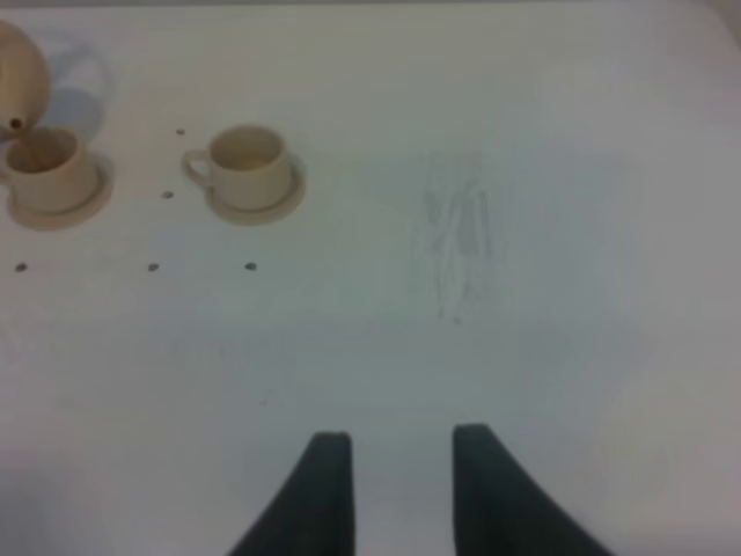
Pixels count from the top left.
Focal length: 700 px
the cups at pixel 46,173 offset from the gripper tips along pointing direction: 36.7 cm
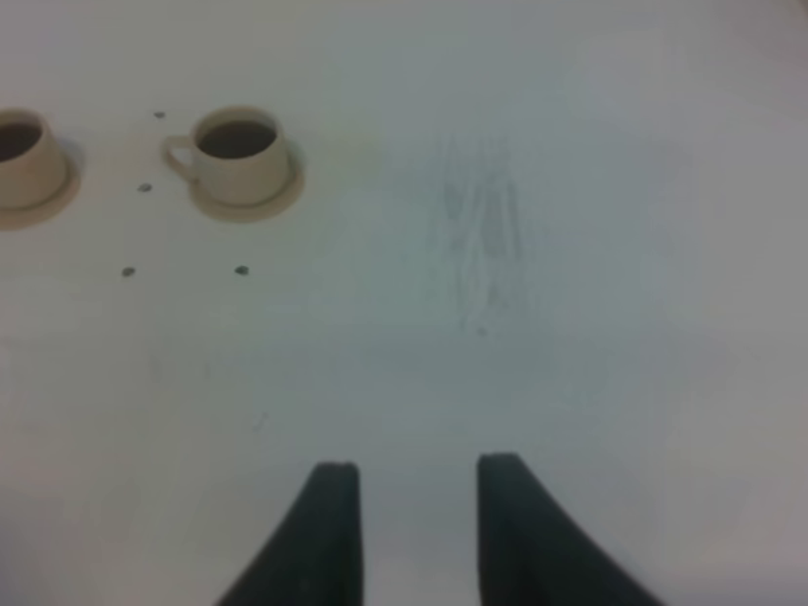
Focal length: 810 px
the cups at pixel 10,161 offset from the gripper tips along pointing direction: 36.8 cm
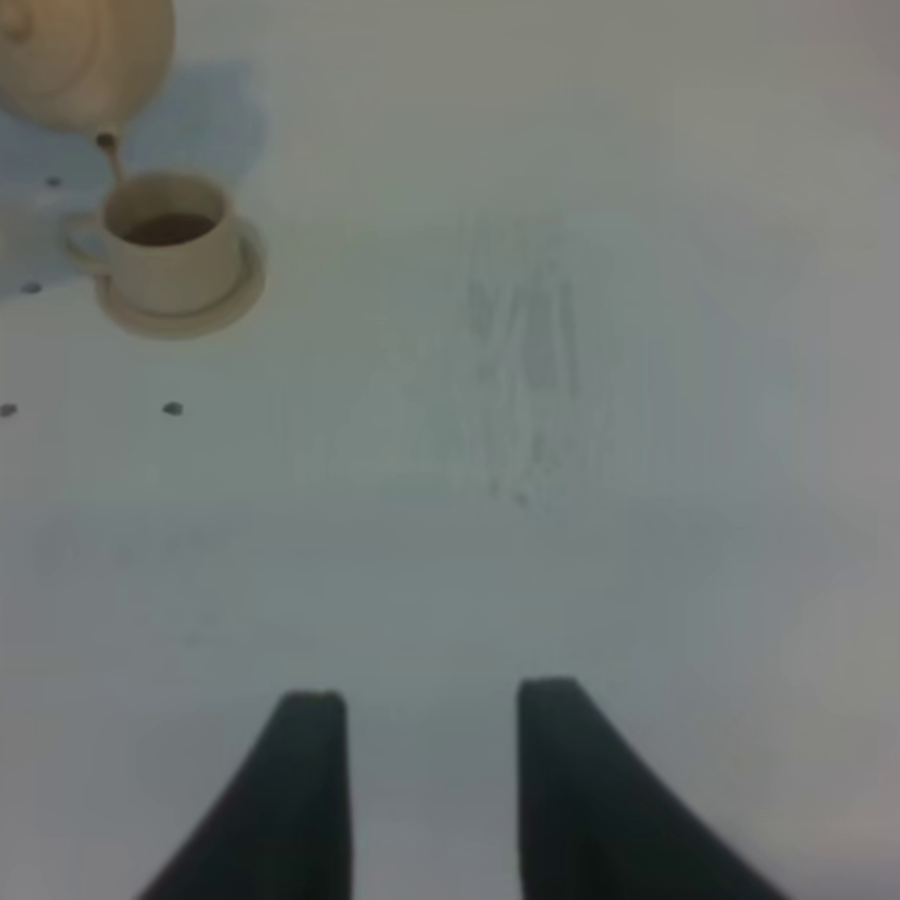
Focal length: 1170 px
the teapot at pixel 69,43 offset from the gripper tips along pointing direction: 35.2 cm
